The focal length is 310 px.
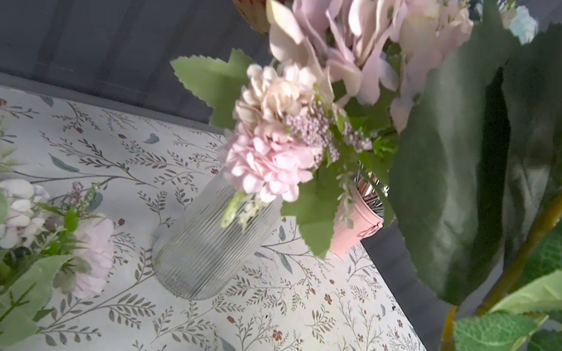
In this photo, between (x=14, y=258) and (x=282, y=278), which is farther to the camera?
(x=282, y=278)

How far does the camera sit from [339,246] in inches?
21.88

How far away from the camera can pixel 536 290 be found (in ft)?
0.30

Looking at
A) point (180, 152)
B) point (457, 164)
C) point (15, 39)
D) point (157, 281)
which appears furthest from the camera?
point (180, 152)

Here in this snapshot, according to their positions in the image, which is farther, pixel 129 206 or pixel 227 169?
pixel 129 206

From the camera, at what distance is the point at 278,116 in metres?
0.13

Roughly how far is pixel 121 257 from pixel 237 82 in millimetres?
239

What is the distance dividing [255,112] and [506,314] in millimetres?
122

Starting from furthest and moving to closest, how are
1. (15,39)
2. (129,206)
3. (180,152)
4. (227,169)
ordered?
(180,152) → (15,39) → (129,206) → (227,169)

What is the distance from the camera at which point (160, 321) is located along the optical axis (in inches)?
12.12

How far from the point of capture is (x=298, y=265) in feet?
1.57

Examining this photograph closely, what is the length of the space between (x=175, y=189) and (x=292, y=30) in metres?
0.34

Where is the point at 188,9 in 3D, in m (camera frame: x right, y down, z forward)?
(-0.109, -0.192, 0.443)

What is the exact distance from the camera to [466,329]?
0.10 m

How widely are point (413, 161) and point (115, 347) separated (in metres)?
0.28

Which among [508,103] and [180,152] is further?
[180,152]

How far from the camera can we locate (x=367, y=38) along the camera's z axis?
12.6 cm

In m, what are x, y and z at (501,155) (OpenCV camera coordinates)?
(0.092, -0.008, 0.115)

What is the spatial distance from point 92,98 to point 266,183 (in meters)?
0.39

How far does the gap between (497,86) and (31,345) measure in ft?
1.08

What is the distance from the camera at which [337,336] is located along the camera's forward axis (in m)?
0.43

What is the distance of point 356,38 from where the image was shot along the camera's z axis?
12.4cm

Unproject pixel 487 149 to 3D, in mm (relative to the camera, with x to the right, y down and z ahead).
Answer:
(83, -10, 113)
